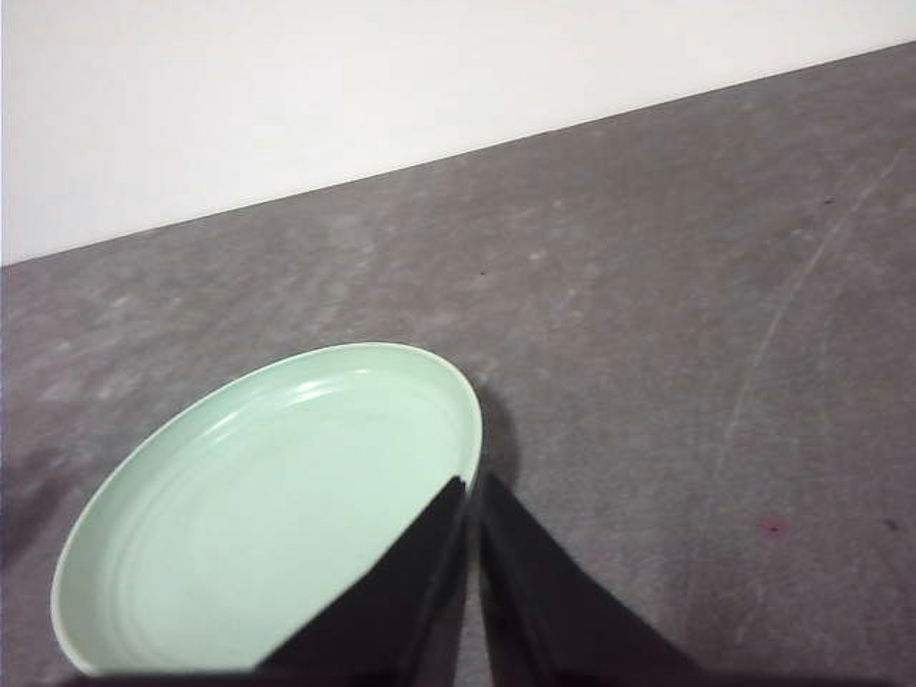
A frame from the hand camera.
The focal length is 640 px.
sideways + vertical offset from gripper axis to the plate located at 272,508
9.6cm left, then 11.7cm down

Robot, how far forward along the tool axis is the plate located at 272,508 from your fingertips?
15.9cm

